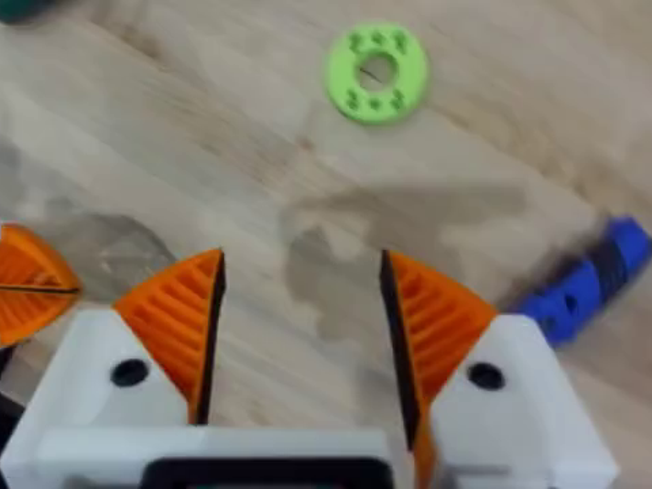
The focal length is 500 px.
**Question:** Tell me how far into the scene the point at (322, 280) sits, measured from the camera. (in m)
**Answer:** Roughly 0.474 m

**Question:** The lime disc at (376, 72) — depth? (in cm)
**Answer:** Roughly 45.5 cm

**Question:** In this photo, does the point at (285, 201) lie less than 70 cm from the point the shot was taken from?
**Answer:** Yes

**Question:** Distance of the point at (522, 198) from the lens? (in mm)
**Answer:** Roughly 466 mm

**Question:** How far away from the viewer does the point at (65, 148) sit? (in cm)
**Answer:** Roughly 46.5 cm

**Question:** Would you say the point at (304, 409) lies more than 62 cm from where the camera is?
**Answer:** No

